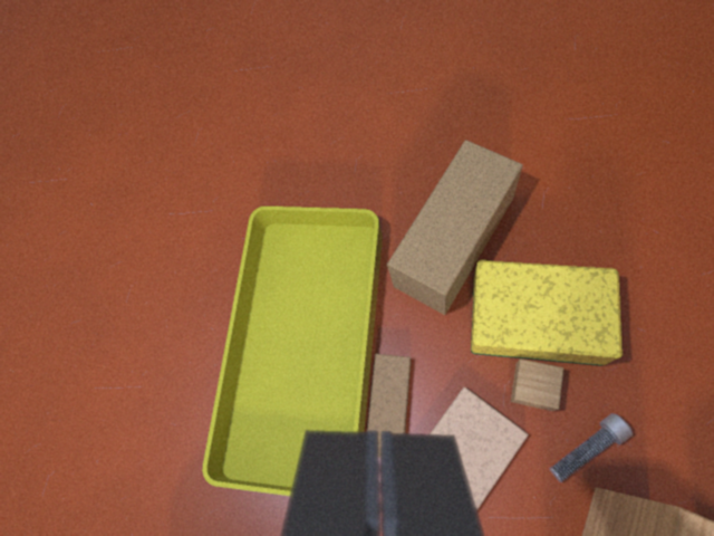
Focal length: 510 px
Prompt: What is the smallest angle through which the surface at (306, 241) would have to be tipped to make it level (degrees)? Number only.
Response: 0

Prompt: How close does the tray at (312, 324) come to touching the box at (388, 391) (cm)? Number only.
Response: 0.4

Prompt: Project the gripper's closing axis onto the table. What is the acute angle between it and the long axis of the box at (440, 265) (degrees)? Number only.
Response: 59

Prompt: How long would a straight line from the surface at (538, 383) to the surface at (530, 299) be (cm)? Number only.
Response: 6.0

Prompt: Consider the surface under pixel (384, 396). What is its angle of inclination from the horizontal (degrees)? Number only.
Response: 0

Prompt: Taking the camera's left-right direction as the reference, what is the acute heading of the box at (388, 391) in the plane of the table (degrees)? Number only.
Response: 83

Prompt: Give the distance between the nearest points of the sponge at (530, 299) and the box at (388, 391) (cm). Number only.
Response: 4.7

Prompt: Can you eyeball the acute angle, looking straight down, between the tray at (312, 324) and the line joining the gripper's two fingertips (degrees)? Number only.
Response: 86

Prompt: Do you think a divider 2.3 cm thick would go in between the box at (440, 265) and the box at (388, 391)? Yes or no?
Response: yes

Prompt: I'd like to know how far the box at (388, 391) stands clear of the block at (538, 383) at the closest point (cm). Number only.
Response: 7.6

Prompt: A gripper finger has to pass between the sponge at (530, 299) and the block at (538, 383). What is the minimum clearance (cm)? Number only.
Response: 0.4

